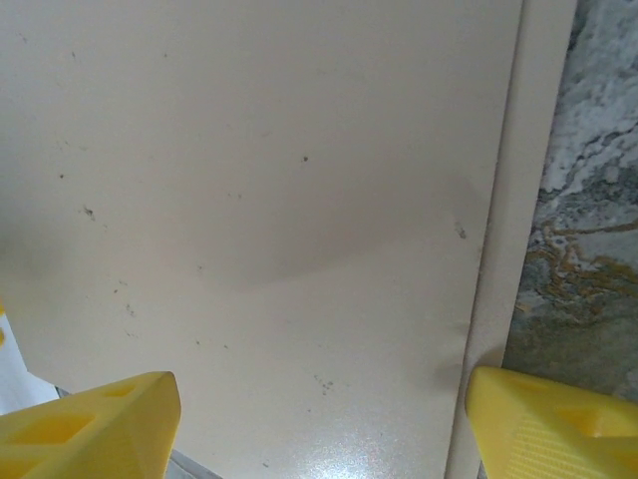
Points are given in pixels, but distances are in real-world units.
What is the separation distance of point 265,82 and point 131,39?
0.048 meters

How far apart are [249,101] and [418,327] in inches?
2.73

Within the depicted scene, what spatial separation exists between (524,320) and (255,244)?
7.0cm

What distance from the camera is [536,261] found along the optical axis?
0.252ft

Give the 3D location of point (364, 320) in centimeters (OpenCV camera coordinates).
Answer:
(1.1, 2.1, 10.2)

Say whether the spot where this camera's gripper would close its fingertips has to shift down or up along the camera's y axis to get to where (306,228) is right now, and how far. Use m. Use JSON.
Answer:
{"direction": "up", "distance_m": 0.038}

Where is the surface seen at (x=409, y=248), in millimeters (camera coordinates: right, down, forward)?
(20, 2, 88)

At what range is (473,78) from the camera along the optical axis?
71 mm

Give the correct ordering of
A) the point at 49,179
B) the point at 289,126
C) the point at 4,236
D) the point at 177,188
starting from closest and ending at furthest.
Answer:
the point at 289,126 < the point at 177,188 < the point at 49,179 < the point at 4,236

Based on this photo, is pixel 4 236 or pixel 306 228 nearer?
pixel 306 228

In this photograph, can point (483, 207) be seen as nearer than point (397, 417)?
Yes

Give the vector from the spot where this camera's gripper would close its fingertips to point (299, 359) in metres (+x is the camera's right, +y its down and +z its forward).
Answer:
(-0.007, 0.001, 0.026)

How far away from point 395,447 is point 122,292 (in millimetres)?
117

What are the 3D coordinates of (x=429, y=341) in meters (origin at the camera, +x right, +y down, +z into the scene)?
(0.026, 0.025, 0.094)

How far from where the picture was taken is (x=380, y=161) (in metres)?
0.085

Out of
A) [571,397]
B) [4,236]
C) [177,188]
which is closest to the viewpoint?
[571,397]

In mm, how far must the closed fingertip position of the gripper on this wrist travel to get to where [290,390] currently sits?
37

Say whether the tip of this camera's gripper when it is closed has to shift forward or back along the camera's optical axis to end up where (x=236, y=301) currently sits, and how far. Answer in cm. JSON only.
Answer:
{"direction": "forward", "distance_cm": 3.0}

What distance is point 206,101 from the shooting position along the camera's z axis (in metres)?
0.103

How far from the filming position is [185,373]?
15.4 cm

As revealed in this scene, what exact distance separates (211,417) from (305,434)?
0.047 metres

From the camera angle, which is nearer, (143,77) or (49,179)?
(143,77)

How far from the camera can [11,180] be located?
17.0 centimetres

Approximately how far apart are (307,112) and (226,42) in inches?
1.08

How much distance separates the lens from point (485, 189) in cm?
7.6

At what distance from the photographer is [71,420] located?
0.233 ft

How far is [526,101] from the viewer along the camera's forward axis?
0.224ft
